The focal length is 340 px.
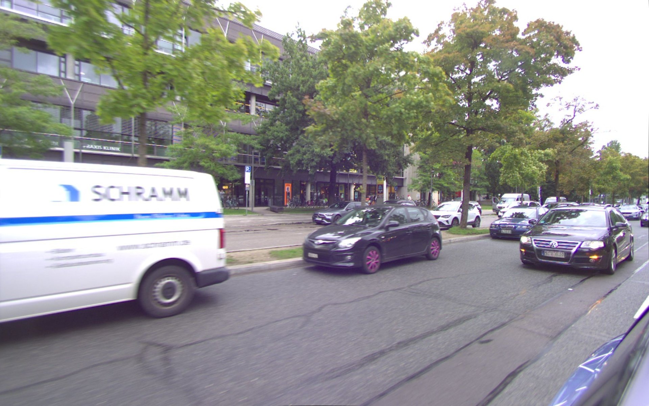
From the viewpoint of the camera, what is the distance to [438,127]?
49.6 feet

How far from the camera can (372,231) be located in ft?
24.3

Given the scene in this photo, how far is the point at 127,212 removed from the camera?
4.17 metres

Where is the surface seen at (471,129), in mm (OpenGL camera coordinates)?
(6931, 3098, -15396)

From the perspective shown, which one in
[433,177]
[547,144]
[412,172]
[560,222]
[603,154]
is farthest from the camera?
[412,172]

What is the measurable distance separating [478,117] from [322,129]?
28.3 feet

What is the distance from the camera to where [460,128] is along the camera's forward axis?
16.0 metres

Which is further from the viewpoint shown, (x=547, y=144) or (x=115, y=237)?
(x=547, y=144)

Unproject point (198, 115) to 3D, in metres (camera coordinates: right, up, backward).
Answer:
(-2.58, 1.69, -7.10)

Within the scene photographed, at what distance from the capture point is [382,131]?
1076cm

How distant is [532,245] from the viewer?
7.55 m

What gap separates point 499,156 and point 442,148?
820 cm

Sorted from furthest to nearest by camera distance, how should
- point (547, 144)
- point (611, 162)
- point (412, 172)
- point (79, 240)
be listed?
point (412, 172) > point (611, 162) > point (547, 144) > point (79, 240)

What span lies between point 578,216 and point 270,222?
15077mm

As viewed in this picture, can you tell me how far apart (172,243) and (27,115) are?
1586cm

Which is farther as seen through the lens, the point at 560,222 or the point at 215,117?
the point at 560,222

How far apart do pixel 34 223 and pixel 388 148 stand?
71.9 ft

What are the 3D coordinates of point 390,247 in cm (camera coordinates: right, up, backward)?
(158, -106, -756)

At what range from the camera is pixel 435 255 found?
899 centimetres

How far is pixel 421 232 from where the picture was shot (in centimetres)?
848

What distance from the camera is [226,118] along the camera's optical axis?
728 cm

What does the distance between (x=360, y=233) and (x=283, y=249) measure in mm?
2804

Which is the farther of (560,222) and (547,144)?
(547,144)
